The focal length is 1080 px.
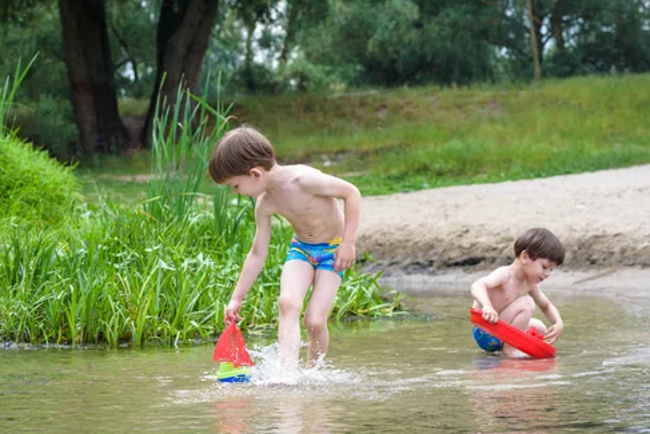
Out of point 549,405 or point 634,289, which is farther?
point 634,289

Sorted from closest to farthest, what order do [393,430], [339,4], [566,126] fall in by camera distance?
[393,430] → [566,126] → [339,4]

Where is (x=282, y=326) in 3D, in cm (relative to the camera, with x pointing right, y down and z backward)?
(-20, 52, -509)

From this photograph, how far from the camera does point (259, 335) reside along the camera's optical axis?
712 centimetres

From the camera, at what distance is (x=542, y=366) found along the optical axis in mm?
5403

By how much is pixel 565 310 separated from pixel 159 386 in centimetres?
410

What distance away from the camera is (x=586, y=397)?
431cm

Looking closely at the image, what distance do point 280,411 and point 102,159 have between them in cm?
1906

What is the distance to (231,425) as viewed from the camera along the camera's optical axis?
12.8 feet

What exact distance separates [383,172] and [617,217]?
6.97 metres

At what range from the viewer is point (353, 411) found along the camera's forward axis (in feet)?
13.5

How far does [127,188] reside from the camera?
1722cm

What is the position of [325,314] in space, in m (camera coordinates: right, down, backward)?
(0.00, 0.48, -5.32)

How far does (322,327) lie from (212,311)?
195 cm

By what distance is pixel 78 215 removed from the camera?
9.11 m

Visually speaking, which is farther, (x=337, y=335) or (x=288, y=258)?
(x=337, y=335)

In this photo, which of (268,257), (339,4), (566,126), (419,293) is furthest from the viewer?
(339,4)

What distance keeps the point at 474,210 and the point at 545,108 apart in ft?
33.8

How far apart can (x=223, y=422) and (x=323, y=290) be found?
1486mm

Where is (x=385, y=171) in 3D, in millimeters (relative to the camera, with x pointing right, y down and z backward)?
(987, -746, -17784)

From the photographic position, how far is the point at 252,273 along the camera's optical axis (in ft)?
17.5

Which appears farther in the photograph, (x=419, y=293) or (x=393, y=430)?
(x=419, y=293)

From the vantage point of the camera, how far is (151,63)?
35.1 meters
